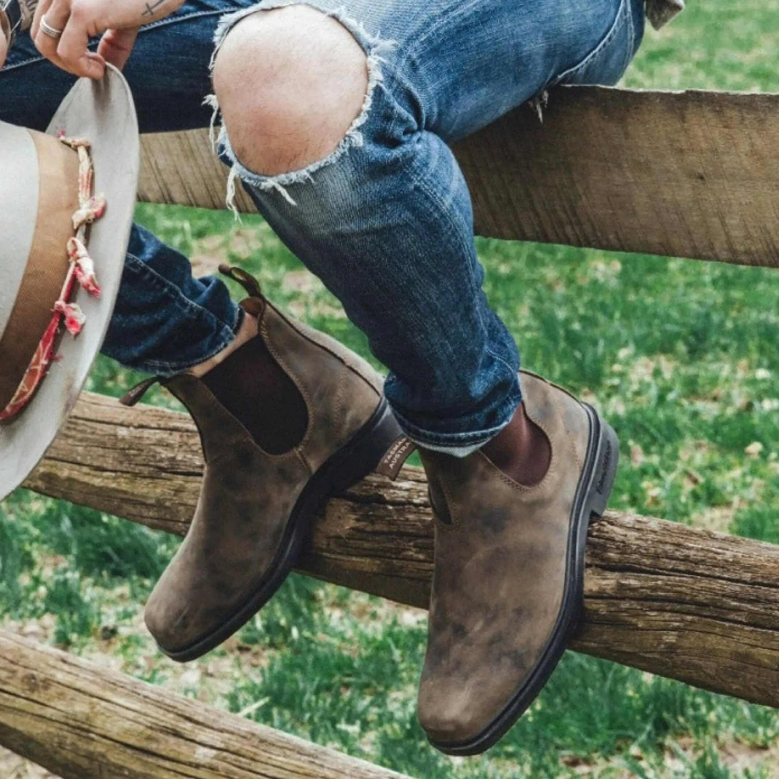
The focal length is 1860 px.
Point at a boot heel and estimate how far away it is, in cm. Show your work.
Location: (604, 468)
Edge pixels: (598, 516), (609, 424)
Apparent size = √((609 − 598)² + (516 − 424)²) = 93 px
Real size ≈ 6.8 cm
Distance from the camera = focal length × real size / apparent size = 1860 × 6.8 / 93 = 136.0 cm
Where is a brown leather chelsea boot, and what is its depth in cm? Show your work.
Location: (262, 471)
Edge pixels: (182, 658), (321, 334)
Apparent size = √((321 − 182)² + (658 − 334)²) = 353 px
Real size ≈ 26.7 cm
Distance from the camera = focal length × real size / apparent size = 1860 × 26.7 / 353 = 140.7 cm
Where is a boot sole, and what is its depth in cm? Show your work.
Location: (575, 581)
Edge pixels: (478, 752), (615, 435)
Apparent size = √((615 − 478)² + (752 − 435)²) = 345 px
Real size ≈ 24.1 cm
Distance from the camera = focal length × real size / apparent size = 1860 × 24.1 / 345 = 129.9 cm
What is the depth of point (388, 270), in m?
1.171
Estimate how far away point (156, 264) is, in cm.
139.6
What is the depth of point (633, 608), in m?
1.272
